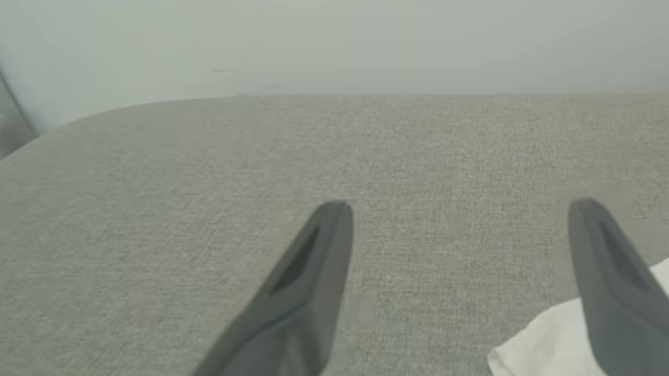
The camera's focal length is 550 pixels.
**Question:** What's the distance from my viewpoint to pixel column 622, row 306?
**Answer:** Depth: 71 mm.

**Question:** Please compute the straight-line distance between pixel column 321, row 56 and pixel column 199, row 223.
**Answer:** It's about 363 mm.

**Question:** I'd like the distance from the camera to pixel column 321, row 56.
**Answer:** Roughly 614 mm.

**Question:** Pixel column 622, row 306 to pixel column 5, row 170, how far?
**Answer:** It comes to 418 mm.

**Question:** Check the photo: how much farther is pixel column 5, row 170 than pixel column 199, row 223?
**Answer:** Around 116 mm deeper.

